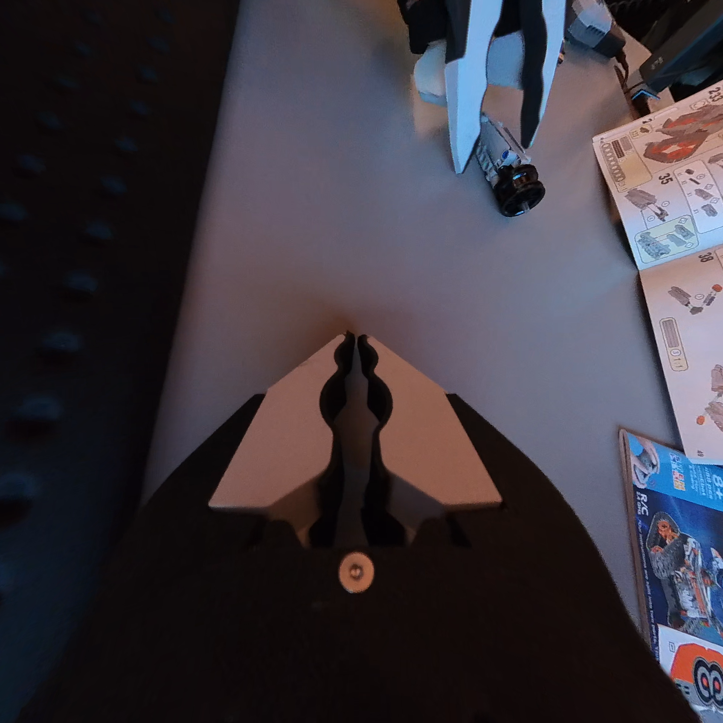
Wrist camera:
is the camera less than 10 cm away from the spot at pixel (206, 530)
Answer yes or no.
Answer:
yes
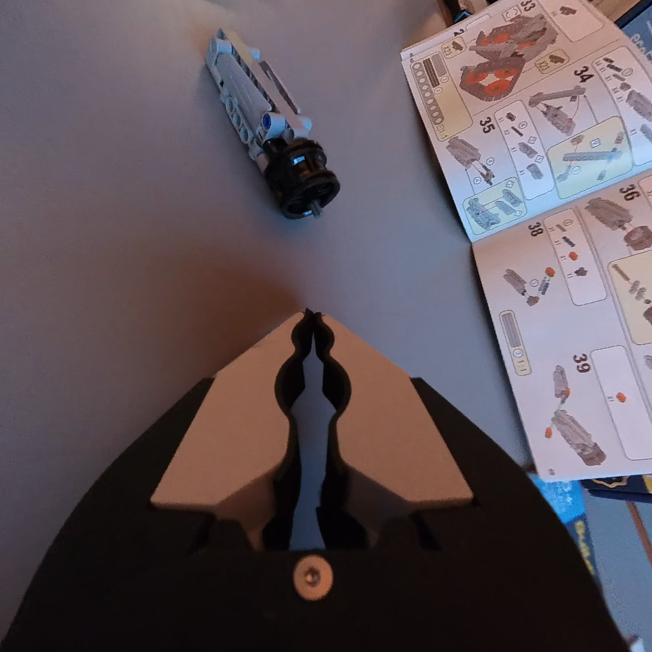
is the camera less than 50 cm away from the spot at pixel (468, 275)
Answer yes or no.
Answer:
yes
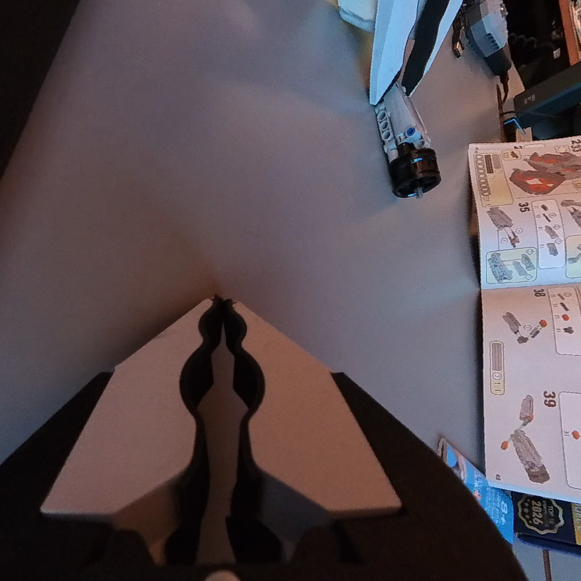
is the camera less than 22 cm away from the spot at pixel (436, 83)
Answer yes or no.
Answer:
no
